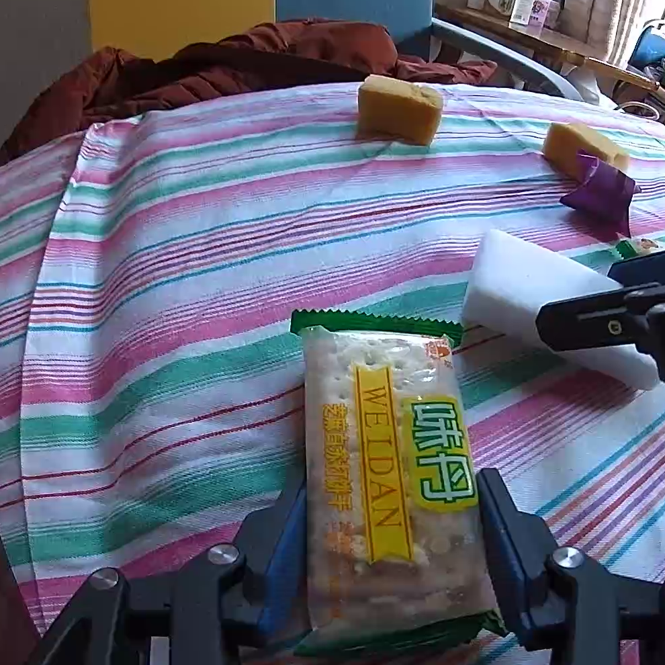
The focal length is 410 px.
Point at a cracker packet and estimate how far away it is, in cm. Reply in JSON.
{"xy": [397, 575], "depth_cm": 9.2}
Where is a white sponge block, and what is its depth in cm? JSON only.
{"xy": [517, 275], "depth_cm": 16.9}
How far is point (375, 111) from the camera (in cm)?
25.7
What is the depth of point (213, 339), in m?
0.15
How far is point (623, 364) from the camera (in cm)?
15.8
